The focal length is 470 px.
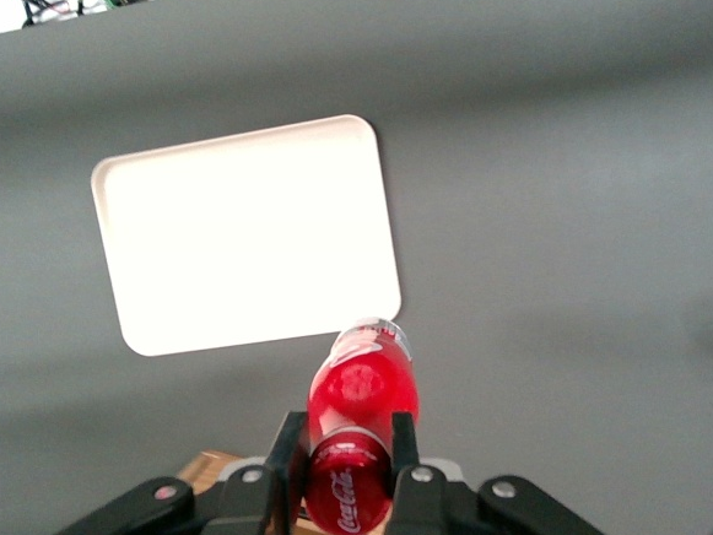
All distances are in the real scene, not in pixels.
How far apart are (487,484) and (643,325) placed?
57.3 cm

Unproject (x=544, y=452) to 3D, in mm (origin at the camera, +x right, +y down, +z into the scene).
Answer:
(245, 241, 601)

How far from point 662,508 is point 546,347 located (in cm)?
26.5

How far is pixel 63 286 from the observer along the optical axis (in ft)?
2.13

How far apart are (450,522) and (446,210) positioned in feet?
1.72

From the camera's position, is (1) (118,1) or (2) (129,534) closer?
(2) (129,534)

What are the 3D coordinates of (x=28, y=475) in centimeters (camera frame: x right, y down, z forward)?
(-47.1, 30.0, 68.5)

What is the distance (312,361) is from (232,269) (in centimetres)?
15.9

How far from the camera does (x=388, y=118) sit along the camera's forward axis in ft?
1.91

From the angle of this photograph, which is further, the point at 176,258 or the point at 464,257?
the point at 176,258

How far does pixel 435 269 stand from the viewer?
59.3 centimetres

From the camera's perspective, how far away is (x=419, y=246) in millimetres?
592

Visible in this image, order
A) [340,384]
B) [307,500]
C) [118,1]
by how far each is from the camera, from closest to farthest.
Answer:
[307,500] → [340,384] → [118,1]

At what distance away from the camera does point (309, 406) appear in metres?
0.19

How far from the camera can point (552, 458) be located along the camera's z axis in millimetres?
601

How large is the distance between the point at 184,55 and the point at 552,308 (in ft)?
1.84

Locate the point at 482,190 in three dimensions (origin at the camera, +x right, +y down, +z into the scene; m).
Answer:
(0.155, -0.094, 0.577)

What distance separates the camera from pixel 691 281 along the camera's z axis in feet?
1.84

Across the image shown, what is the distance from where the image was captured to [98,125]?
0.62 meters

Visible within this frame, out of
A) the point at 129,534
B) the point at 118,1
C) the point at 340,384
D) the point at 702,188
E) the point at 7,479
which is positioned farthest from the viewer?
the point at 7,479

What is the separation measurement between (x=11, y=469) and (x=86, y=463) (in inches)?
4.51

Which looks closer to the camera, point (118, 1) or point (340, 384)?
point (340, 384)

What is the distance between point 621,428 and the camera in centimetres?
58.8
